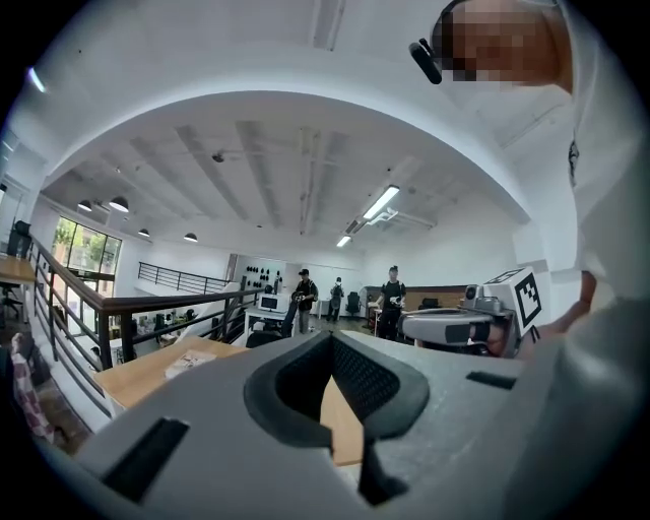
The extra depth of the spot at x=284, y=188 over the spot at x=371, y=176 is 1.00 metres.
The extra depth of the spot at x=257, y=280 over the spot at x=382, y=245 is 1.23 metres.
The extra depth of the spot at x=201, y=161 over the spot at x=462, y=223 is 0.40 metres.
